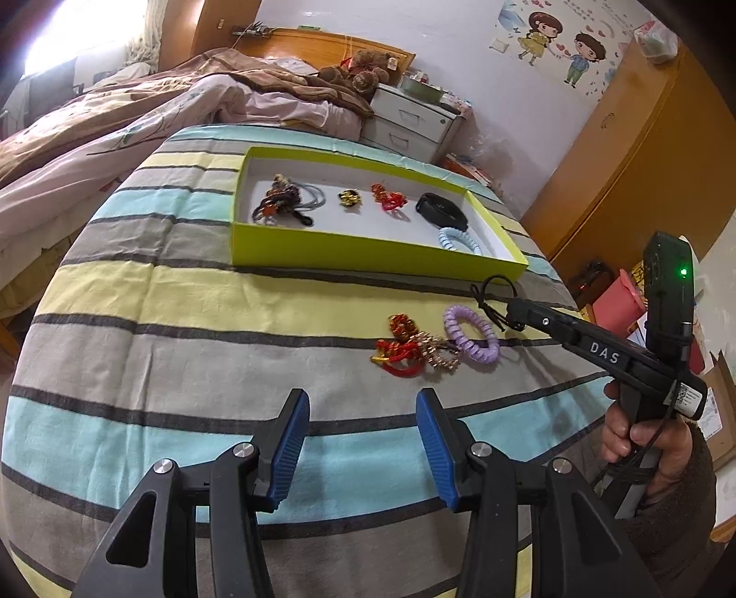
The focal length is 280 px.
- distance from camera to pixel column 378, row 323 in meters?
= 0.187
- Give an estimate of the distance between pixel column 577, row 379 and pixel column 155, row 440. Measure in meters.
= 0.350
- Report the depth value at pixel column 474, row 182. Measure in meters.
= 0.466
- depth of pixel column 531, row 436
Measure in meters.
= 0.169
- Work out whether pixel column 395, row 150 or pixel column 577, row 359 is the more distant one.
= pixel column 395, row 150
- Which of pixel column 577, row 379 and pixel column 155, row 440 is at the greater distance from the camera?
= pixel column 577, row 379
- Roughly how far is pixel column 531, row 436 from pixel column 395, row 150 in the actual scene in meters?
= 1.365
